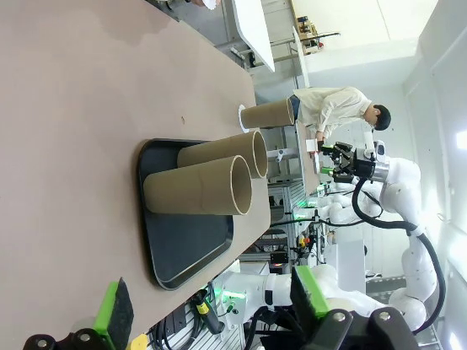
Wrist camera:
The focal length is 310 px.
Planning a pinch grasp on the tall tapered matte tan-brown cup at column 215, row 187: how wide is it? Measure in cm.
7.1cm
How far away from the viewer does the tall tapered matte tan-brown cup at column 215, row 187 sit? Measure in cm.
41.0cm
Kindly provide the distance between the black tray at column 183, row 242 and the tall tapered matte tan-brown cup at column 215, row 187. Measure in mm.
208mm
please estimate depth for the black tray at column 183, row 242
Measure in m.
0.570m
